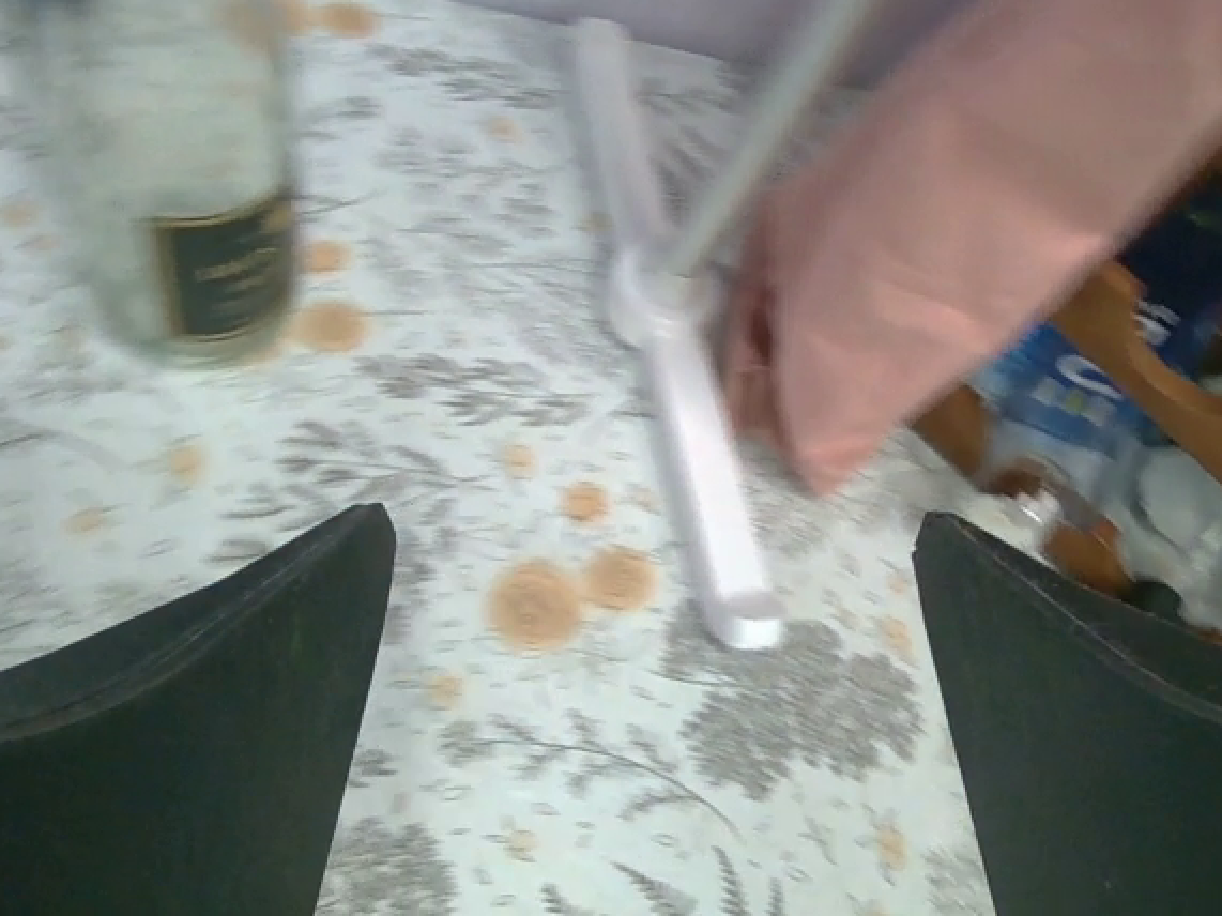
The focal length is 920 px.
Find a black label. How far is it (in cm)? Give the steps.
Position in the image: (223, 253)
Edges: (164, 280), (295, 257)
Apparent span = sqrt((295 - 164)^2 + (280 - 257)^2) = 133 px
Physical span: about 5.0 cm
Depth = focal length * physical span / apparent span = 920 * 5.0 / 133 = 34.6 cm
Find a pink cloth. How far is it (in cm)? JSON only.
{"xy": [1062, 108], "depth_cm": 27.1}
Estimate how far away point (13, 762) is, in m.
0.062
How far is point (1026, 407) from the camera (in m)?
0.452
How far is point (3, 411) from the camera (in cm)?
36.5
